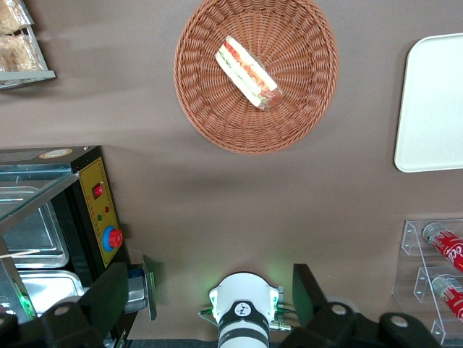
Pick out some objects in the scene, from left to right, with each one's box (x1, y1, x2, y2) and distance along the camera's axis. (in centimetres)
1. plastic-wrapped bread: [0, 34, 45, 71], 51.9 cm
2. silver metal tray: [0, 186, 69, 268], 60.2 cm
3. silver metal tray: [19, 270, 84, 316], 65.2 cm
4. round brown wicker basket: [174, 0, 338, 154], 51.4 cm
5. plastic-wrapped bread: [216, 36, 283, 110], 46.7 cm
6. clear acrylic rack: [393, 219, 463, 347], 70.8 cm
7. white rectangular tray: [395, 33, 463, 173], 58.4 cm
8. red Coca-Cola bottle: [422, 222, 463, 272], 58.7 cm

